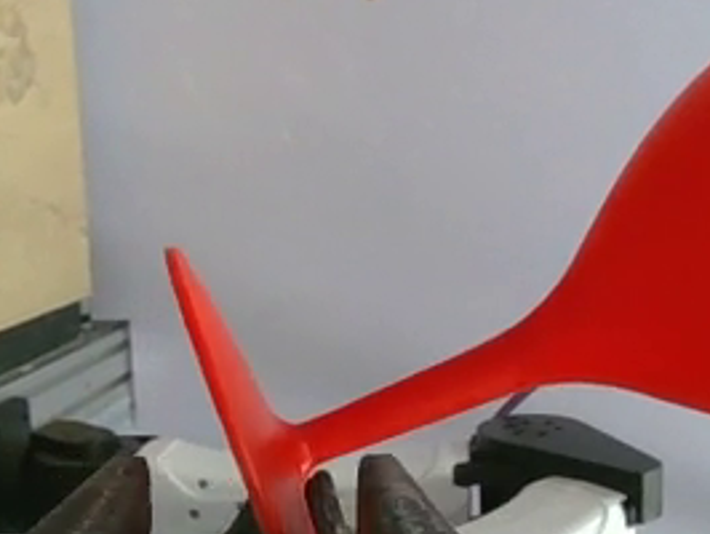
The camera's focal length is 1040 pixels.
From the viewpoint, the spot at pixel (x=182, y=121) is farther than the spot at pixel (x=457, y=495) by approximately 325 millimetres.
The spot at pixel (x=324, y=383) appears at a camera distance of 907 millimetres.
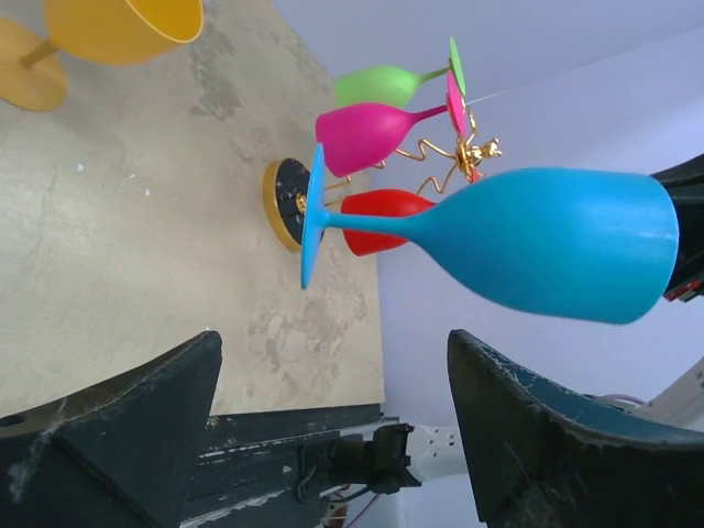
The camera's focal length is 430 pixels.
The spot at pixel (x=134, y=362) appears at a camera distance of 408 millimetres.
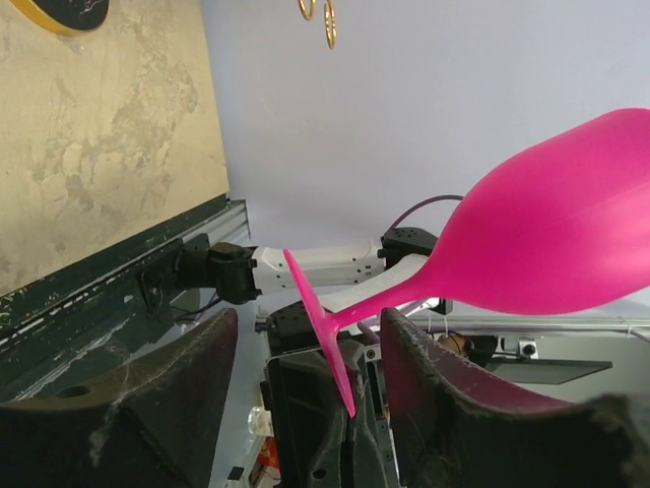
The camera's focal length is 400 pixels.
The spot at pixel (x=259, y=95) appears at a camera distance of 819 millimetres.
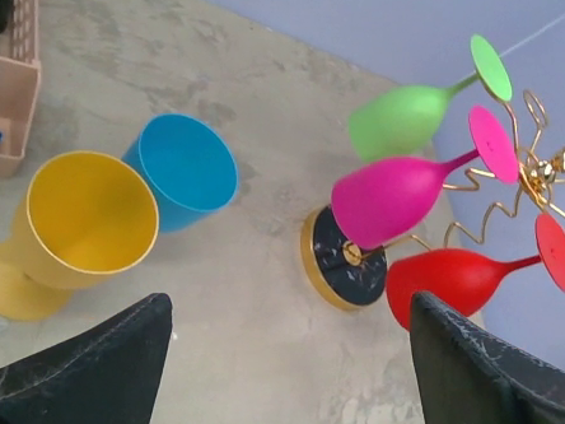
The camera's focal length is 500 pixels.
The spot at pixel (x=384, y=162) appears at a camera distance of 483 millimetres.
